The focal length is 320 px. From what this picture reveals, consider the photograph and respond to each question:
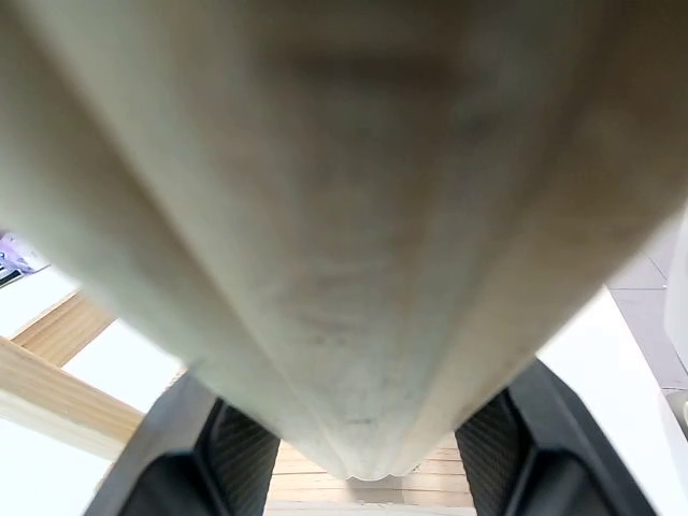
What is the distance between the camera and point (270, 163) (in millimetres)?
48

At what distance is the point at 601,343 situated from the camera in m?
0.257

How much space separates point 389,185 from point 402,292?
0.017 m

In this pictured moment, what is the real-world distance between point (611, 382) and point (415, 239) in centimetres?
25.8

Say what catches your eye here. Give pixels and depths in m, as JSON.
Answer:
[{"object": "leg", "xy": [344, 214], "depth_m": 0.049}]

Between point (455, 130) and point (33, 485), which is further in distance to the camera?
point (33, 485)

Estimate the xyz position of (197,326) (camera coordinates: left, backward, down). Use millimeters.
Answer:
(27, -56, 8)

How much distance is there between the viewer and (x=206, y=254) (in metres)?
0.052

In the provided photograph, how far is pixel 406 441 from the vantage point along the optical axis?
7.6 cm

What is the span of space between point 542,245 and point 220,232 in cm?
5.0

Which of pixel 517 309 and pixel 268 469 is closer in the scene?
pixel 517 309

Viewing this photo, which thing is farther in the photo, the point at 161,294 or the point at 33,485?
the point at 33,485

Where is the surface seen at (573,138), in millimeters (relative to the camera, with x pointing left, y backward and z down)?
(-32, -48, -21)

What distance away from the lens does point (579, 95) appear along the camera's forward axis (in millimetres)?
47

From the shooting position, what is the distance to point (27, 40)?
4.6 cm

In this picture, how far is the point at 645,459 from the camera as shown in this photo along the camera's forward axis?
0.183 meters

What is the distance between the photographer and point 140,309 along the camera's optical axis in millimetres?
56
